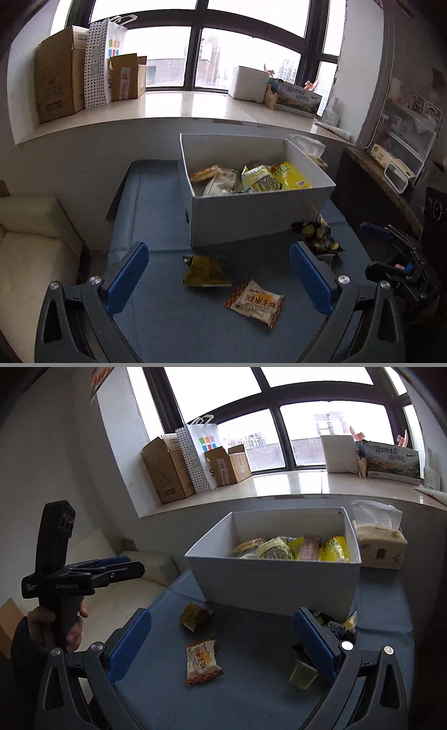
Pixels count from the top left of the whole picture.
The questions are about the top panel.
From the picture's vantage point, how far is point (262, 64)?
756mm

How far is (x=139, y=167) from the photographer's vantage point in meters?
0.44

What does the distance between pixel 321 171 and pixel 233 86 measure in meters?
0.65

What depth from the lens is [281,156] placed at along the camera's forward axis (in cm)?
46.0

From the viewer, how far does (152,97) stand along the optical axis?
60.3 centimetres

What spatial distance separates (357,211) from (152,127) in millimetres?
1493

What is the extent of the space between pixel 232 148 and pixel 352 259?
0.41 meters

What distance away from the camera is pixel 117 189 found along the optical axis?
513 millimetres

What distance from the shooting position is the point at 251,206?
25.0 centimetres

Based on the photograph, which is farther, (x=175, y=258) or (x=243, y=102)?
(x=243, y=102)

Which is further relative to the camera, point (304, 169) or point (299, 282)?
point (304, 169)

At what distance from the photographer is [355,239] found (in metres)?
0.35

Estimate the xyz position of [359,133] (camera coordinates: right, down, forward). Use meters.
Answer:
(0.657, -0.286, 0.575)

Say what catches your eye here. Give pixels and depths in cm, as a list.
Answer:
- blue table (157, 218): 32.3 cm
- white snack-filled box (251, 218): 27.3 cm

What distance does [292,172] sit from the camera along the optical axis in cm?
39.9

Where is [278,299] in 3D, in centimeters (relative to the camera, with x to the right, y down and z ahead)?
(8.7, 16.0, 21.2)

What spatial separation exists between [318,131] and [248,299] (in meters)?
0.66

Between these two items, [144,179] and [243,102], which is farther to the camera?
[243,102]
